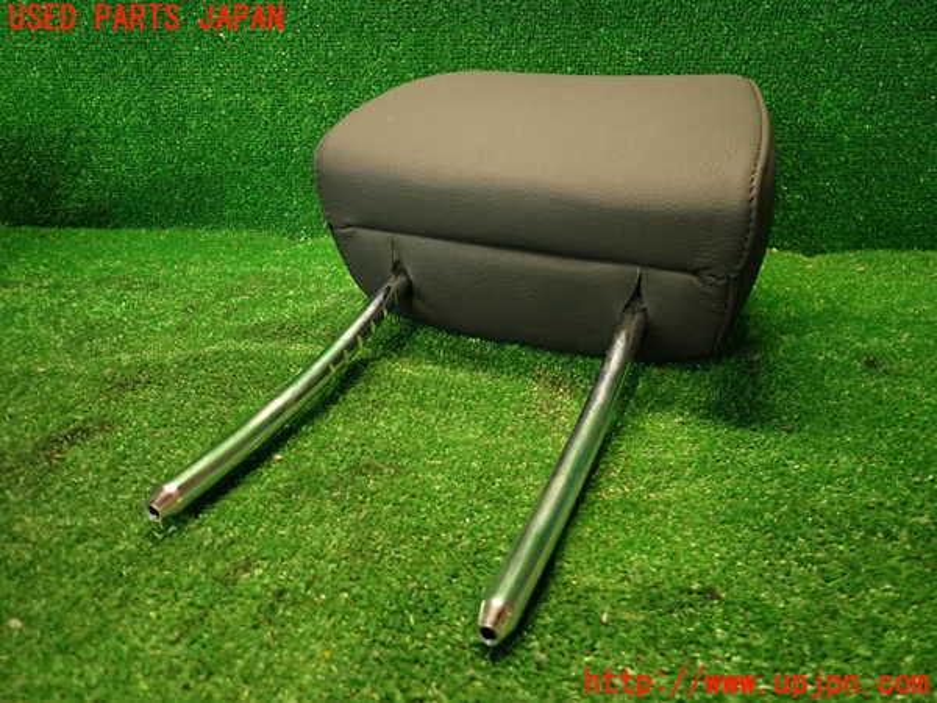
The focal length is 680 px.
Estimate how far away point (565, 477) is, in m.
0.284
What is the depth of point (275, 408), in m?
0.339
